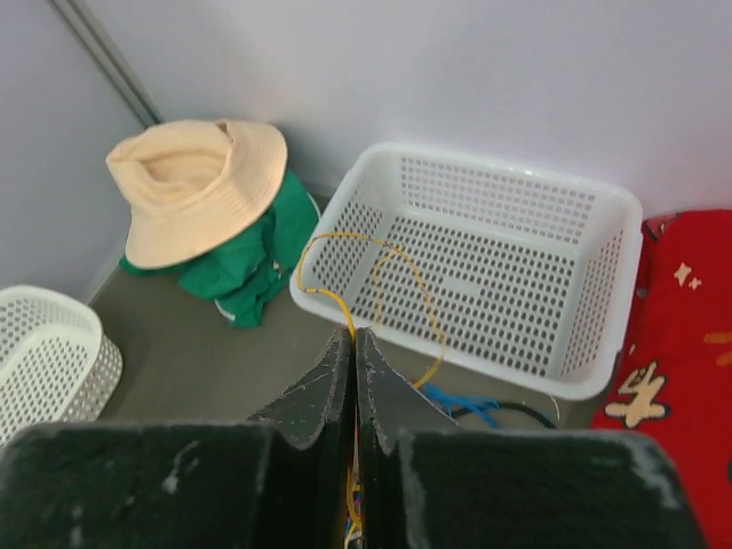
Need depth of the white basket at (572,378) from the camera. Give it in m. Leave out the unit. It may not be in the frame, in which case answer can't see it.

0.455

